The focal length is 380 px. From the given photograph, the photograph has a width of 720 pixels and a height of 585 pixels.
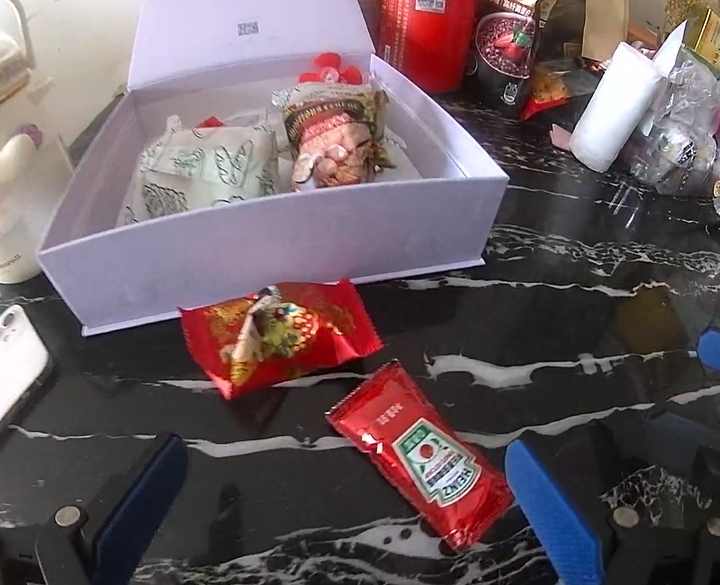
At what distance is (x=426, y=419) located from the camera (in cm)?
14.1

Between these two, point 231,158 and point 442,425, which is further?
point 231,158

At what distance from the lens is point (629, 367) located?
0.559ft

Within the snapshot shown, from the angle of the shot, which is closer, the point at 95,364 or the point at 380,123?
the point at 95,364

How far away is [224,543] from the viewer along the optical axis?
4.36 inches

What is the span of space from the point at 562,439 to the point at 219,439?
0.492 ft

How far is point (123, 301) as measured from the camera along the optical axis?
15.6cm

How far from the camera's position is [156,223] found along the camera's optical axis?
13.3 centimetres

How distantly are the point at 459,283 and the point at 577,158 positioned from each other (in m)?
0.241

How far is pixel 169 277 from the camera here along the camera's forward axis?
155 millimetres

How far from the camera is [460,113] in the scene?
1.167 feet

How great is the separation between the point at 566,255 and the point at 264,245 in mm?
187

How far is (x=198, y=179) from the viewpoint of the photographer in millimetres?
177

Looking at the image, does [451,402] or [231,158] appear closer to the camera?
[451,402]

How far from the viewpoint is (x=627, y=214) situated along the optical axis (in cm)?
26.9

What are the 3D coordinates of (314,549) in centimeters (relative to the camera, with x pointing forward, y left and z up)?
(11.3, 1.6, -9.2)

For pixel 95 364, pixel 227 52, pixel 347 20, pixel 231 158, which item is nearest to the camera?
pixel 95 364

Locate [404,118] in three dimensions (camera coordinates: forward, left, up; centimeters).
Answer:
(26.6, -3.4, 13.2)

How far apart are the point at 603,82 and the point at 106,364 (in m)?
0.435

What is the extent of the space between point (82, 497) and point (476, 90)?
50.0 cm

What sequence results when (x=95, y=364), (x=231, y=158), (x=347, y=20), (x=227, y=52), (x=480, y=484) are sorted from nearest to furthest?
(x=480, y=484) → (x=95, y=364) → (x=231, y=158) → (x=227, y=52) → (x=347, y=20)

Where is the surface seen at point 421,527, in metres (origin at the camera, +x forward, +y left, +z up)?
(0.120, -0.024, -0.087)

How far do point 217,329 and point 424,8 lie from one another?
0.363 m
